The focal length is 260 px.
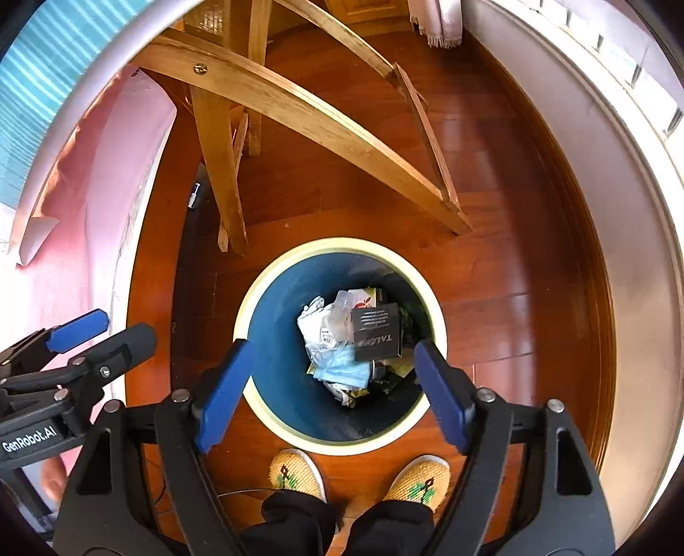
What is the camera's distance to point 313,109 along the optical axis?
0.209 m

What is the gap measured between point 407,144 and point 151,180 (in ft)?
2.011

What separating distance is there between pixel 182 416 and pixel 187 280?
74.4cm

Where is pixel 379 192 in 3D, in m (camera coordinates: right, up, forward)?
(0.107, 0.181, 0.594)

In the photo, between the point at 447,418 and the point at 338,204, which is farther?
the point at 338,204

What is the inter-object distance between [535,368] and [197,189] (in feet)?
3.519

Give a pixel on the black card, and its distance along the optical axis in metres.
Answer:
[376, 332], 0.383 metres

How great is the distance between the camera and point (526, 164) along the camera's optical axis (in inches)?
19.92

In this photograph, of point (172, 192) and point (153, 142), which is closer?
point (153, 142)

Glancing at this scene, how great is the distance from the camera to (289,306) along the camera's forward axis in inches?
14.71

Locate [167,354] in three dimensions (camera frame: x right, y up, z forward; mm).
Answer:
(-354, -182, 458)

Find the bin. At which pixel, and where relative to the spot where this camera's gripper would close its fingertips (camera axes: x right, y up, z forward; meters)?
[257, 300], offset (-0.091, 0.001, 0.168)

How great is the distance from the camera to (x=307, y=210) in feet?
2.090

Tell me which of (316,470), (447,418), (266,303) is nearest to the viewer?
(447,418)

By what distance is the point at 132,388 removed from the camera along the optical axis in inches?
13.40

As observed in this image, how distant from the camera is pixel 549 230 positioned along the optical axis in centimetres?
45.4

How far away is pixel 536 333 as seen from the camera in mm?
417

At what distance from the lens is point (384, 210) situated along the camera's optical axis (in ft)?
1.903

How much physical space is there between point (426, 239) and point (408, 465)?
47.9cm
